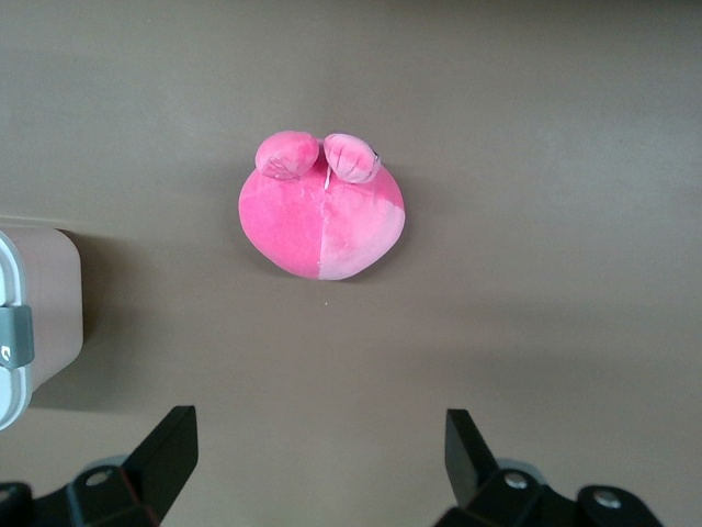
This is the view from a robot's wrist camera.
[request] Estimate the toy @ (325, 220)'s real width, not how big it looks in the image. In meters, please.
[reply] 0.19 m
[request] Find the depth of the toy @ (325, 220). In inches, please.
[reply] 16 in
